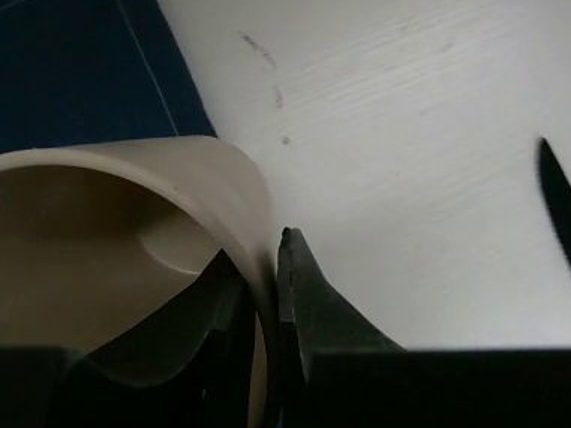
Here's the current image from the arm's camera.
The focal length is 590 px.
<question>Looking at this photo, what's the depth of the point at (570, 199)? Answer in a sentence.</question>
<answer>The point at (570, 199) sits 0.298 m from the camera.</answer>
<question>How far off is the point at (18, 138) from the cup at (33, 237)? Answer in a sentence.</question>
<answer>The point at (18, 138) lies at a distance from the cup at (33, 237) of about 0.172 m.</answer>
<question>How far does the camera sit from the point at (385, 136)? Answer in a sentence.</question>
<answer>From the lens, the point at (385, 136) is about 0.301 m away.</answer>
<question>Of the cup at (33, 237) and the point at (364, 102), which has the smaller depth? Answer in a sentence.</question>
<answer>Of the point at (364, 102) and the cup at (33, 237), the one nearer the lens is the cup at (33, 237).</answer>
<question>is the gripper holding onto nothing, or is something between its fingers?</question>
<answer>the rim of the beige container is between its fingers.</answer>
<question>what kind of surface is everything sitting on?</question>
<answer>a scuffed white surface</answer>
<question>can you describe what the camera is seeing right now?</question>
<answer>the gripper's dark fingers are around the rim of a beige, cup-like container on the left. behind it is a white surface with a few scuff marks, and there's something dark blue in the top left corner. a thin black pointed object pokes in from the right edge.</answer>
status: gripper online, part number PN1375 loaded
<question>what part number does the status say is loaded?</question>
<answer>PN1375</answer>
